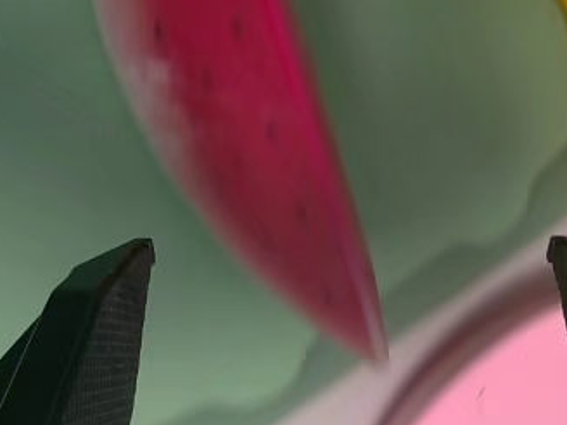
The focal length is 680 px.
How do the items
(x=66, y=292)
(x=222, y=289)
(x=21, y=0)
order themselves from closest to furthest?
1. (x=66, y=292)
2. (x=21, y=0)
3. (x=222, y=289)

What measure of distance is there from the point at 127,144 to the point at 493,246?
0.420 ft

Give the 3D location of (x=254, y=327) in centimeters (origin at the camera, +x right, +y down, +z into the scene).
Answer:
(-0.9, 3.5, 20.6)

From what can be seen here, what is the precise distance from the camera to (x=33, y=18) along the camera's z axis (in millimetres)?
159

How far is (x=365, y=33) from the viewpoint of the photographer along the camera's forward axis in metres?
0.189

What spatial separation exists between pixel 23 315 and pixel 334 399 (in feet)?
0.337

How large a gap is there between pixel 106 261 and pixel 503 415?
188 millimetres

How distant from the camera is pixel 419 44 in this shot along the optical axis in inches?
7.73

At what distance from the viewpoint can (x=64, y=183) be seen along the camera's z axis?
173mm

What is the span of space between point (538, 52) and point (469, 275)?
0.249 feet

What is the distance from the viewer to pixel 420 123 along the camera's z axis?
20.5 cm

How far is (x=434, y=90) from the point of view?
0.668 ft

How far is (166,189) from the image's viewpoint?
183 mm

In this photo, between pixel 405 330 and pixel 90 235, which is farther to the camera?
pixel 405 330

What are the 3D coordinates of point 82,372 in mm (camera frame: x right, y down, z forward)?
(-26, 21, 88)

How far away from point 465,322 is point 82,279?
0.164 metres

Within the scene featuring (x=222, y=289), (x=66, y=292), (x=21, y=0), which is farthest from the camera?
(x=222, y=289)

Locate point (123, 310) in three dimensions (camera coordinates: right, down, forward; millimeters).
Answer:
(-25, 15, 108)

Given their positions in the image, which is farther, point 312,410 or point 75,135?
point 312,410

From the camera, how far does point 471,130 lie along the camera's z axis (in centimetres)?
21.3

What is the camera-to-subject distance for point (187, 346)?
20.0 cm

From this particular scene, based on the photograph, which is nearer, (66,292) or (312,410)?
(66,292)

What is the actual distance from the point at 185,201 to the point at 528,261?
12.7cm
